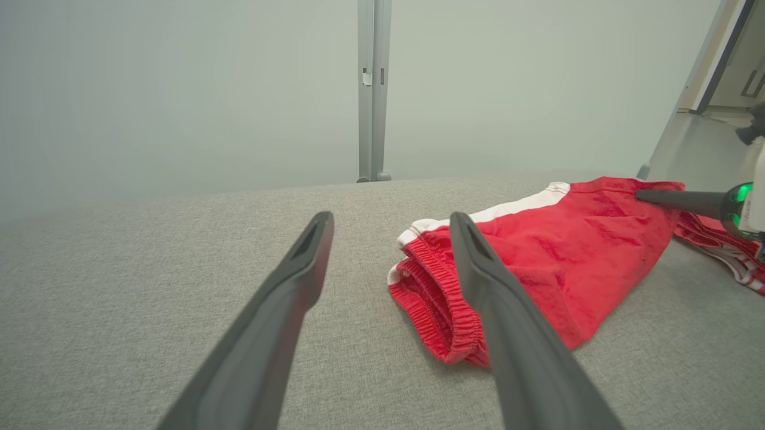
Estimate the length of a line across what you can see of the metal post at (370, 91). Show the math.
Physical size ≈ 6.9 cm
Edges: (358, 91), (387, 91)
Apparent size = 387 - 358 = 29 px
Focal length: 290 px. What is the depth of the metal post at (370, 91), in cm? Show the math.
Distance = focal length × physical size / apparent size = 290 × 6.9 / 29 = 69.0 cm
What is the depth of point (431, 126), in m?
0.767
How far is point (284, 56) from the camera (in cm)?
60.2
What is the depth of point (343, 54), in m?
0.627
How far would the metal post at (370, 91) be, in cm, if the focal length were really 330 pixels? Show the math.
Distance = focal length × physical size / apparent size = 330 × 6.9 / 29 = 78.5 cm
